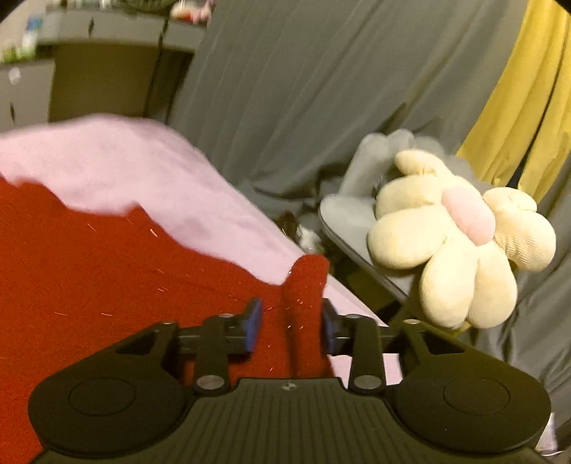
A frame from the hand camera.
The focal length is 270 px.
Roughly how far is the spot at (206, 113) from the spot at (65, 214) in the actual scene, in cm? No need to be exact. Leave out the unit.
117
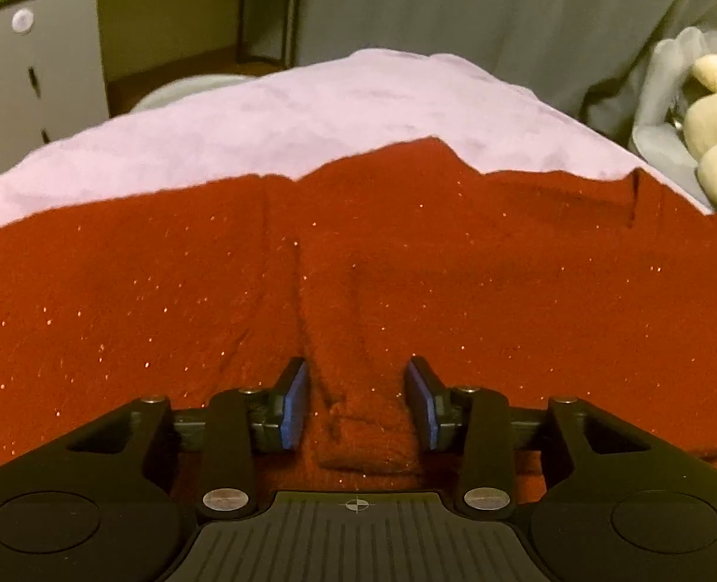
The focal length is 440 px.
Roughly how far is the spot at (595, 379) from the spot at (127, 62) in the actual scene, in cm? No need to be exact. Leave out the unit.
166
